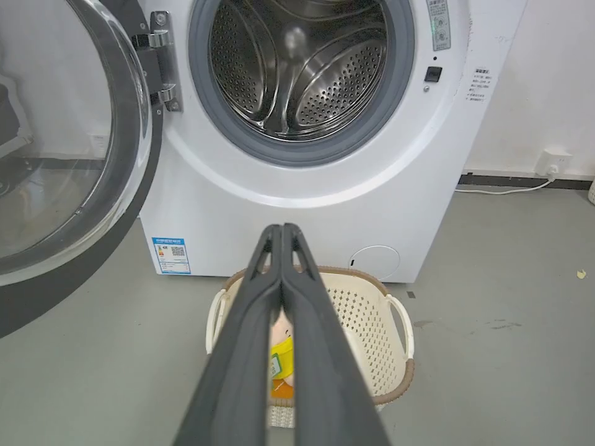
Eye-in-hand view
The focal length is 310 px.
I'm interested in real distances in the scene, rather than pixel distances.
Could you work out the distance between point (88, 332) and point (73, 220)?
around 0.373 metres
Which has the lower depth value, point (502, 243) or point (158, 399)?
point (158, 399)
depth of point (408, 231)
around 0.624 metres
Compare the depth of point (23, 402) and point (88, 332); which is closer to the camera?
point (23, 402)
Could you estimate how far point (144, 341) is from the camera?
around 0.595 metres
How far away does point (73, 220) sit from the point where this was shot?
around 0.354 metres
